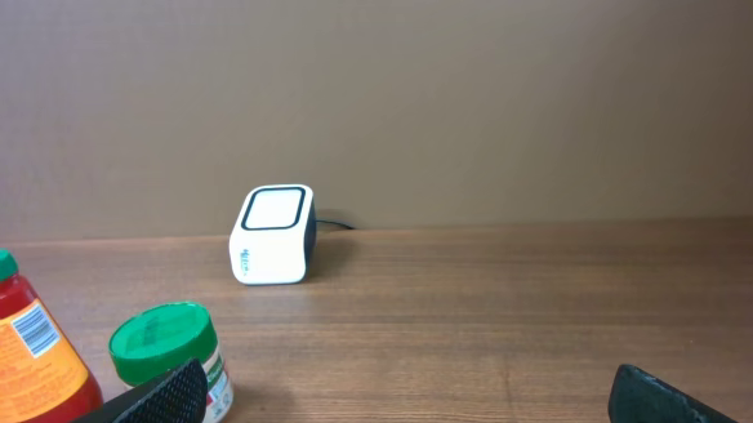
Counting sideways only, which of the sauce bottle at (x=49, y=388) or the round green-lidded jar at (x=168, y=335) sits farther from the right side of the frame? The sauce bottle
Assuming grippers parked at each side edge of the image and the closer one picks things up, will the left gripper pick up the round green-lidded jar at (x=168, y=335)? Yes
